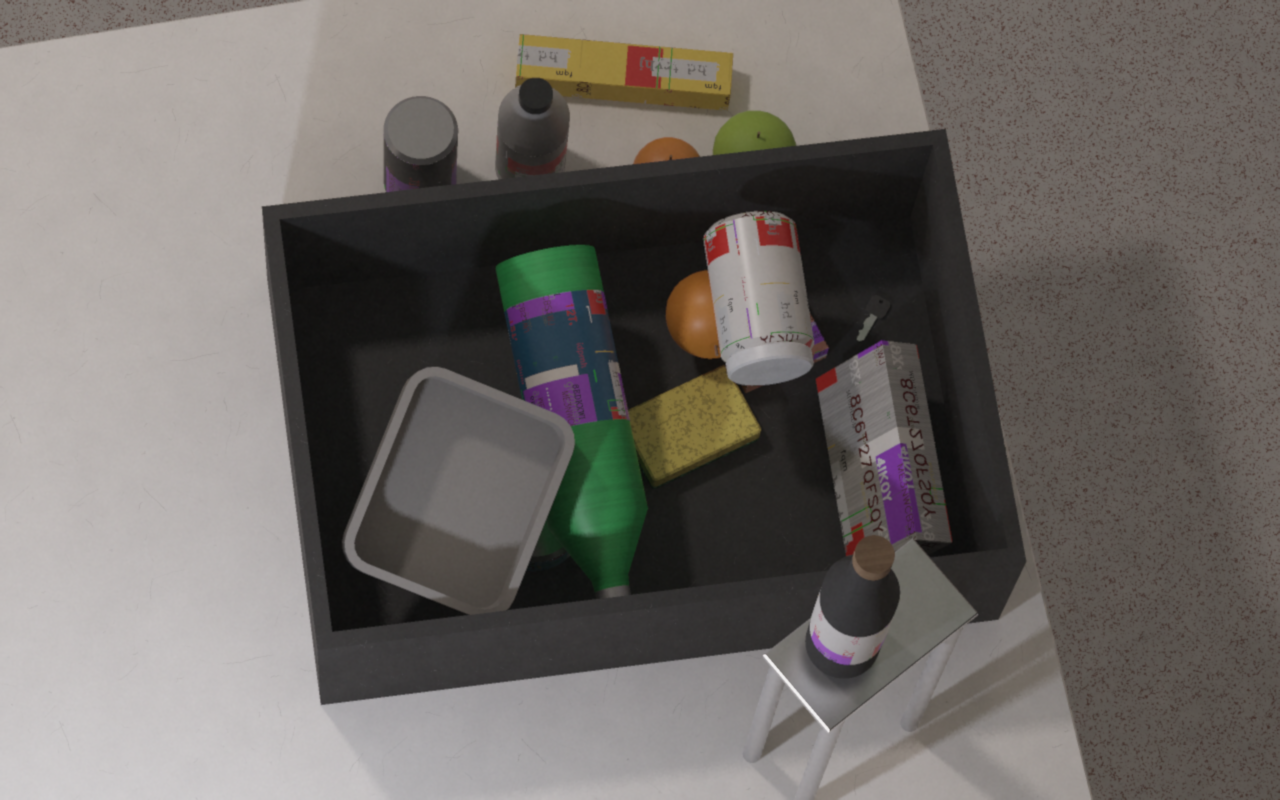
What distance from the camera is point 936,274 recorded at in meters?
3.66

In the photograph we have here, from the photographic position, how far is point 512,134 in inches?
143.12

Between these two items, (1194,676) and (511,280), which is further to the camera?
(1194,676)

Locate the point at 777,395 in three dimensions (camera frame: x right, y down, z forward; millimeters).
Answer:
(123, -4, 3691)

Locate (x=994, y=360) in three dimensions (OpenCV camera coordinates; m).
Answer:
(0.379, -0.042, 4.405)

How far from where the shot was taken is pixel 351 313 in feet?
12.12

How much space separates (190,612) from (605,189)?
51.6 centimetres

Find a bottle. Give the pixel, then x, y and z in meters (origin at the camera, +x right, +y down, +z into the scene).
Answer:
[532, 131], at (-0.095, -0.236, 3.626)

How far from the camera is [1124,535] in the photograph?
4346 millimetres

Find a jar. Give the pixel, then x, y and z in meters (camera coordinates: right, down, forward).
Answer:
(759,298), at (0.102, -0.087, 3.534)

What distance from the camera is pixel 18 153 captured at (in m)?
3.73

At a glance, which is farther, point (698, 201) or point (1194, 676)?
point (1194, 676)

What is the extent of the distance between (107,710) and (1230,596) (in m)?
1.33

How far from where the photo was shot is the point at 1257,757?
14.015ft

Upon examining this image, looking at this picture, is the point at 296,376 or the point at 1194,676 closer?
the point at 296,376

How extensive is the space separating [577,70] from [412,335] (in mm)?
290

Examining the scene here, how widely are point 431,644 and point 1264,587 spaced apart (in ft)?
3.99

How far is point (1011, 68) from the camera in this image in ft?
14.84

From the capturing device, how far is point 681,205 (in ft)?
11.97
